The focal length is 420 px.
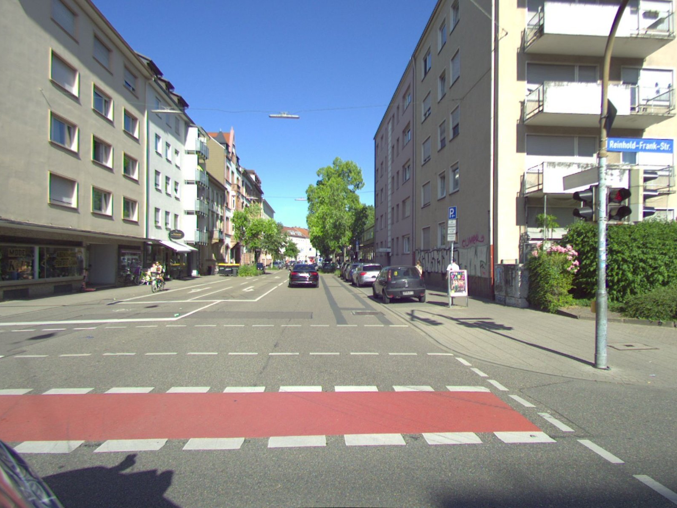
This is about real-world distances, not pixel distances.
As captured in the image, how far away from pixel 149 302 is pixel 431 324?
11552 mm

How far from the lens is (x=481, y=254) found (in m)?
17.9

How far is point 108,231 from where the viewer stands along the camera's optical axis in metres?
25.2

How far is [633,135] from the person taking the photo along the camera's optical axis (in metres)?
6.43

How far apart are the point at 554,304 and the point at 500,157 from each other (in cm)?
634

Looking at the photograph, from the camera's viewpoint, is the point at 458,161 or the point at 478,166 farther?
the point at 458,161

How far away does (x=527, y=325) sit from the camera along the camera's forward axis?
10209 millimetres

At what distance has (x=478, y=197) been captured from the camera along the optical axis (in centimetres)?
1811

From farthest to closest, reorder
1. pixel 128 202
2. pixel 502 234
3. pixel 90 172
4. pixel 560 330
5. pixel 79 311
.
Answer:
pixel 128 202 > pixel 90 172 > pixel 502 234 > pixel 79 311 > pixel 560 330

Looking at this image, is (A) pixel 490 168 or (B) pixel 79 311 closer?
(B) pixel 79 311

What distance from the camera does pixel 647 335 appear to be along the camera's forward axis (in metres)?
8.90

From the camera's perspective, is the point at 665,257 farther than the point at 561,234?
No

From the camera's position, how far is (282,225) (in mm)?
74042

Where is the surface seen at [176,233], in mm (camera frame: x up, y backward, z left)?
(1626, -35321, 13395)

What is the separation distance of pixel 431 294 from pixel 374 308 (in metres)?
5.58

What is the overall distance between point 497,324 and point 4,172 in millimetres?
18794

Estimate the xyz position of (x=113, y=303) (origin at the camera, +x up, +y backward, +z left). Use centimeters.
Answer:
(-192, -1707, 896)

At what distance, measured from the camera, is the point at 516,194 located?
52.8 feet

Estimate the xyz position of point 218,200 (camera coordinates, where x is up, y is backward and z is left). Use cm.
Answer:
(654, -5397, 1513)

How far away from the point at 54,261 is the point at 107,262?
4403mm

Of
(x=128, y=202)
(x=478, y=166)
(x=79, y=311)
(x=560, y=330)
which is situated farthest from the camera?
(x=128, y=202)

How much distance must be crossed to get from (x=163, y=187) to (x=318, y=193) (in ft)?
126

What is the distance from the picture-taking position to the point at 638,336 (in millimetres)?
8813
